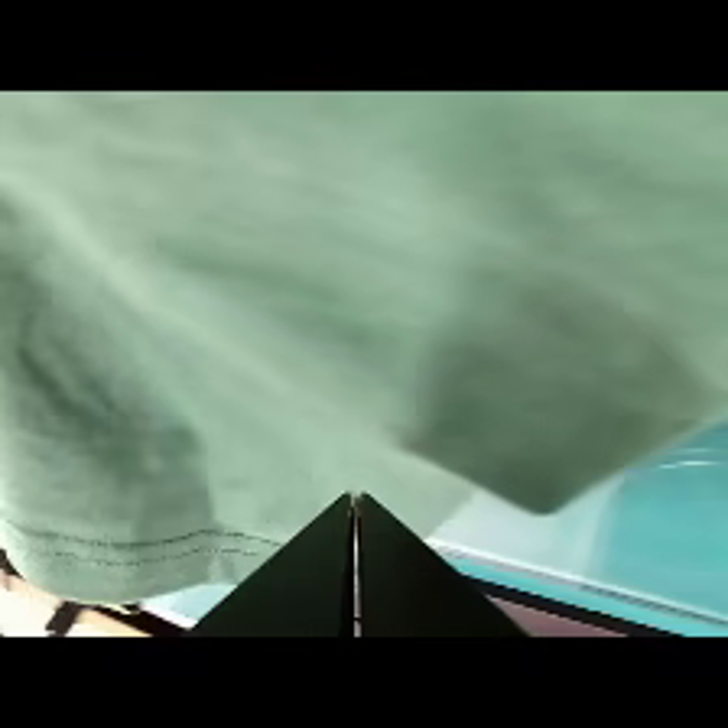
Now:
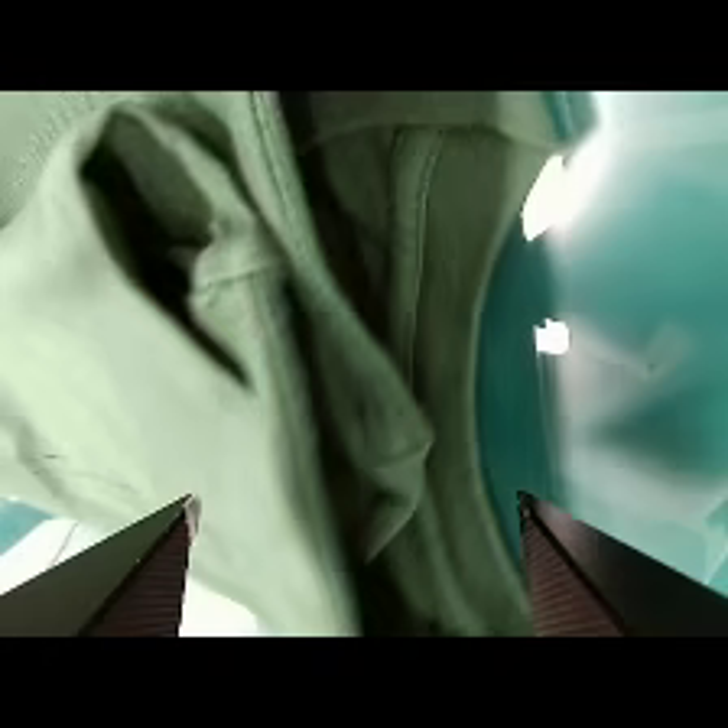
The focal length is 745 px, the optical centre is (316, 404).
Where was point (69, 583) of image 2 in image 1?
on the gripper
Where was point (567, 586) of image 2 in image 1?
on the gripper
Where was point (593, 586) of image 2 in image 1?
on the gripper
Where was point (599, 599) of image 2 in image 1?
on the gripper
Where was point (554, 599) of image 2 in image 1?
on the gripper
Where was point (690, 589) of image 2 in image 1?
on the gripper
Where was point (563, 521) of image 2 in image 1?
on the gripper
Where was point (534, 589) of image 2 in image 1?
on the gripper
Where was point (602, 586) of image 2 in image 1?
on the gripper
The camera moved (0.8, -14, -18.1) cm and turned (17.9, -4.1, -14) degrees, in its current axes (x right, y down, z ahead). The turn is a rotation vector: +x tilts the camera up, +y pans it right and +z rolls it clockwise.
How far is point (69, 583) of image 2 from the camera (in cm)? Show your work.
Match in image 1: it moves with the camera, so can't triangulate
Estimated depth ≈ 12.1 cm
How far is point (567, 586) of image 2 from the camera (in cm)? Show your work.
Match in image 1: it moves with the camera, so can't triangulate
Estimated depth ≈ 13.6 cm
